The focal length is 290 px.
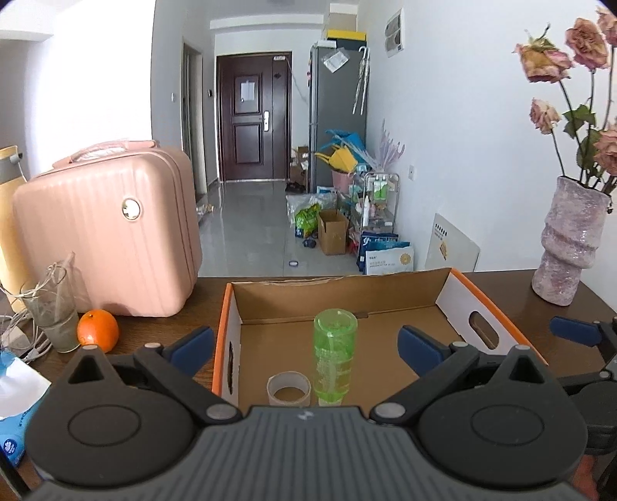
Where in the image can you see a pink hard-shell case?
[111,231]

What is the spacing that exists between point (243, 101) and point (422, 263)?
3828 millimetres

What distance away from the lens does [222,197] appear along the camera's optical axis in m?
3.76

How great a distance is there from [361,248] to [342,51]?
198.0 centimetres

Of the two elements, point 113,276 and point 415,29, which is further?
point 415,29

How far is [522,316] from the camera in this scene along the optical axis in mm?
395

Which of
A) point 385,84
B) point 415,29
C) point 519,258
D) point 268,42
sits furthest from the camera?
point 268,42

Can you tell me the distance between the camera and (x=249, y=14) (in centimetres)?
300.0

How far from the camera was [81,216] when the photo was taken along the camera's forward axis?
0.29 meters

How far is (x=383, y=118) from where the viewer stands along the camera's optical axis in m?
2.15

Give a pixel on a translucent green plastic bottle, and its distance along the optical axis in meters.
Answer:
[335, 359], 0.205 meters

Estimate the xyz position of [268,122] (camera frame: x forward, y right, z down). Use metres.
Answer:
(4.176, -0.608, -2.111)

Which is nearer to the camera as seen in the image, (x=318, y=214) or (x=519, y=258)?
(x=519, y=258)

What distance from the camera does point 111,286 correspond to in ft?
1.13

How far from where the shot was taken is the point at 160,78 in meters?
2.10

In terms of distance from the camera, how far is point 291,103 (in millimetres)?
4037

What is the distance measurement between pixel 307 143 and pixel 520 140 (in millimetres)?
3881

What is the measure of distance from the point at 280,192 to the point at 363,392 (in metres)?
3.82

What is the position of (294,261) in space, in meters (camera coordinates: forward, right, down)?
(2.212, -0.095, 0.038)

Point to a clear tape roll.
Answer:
(288, 388)
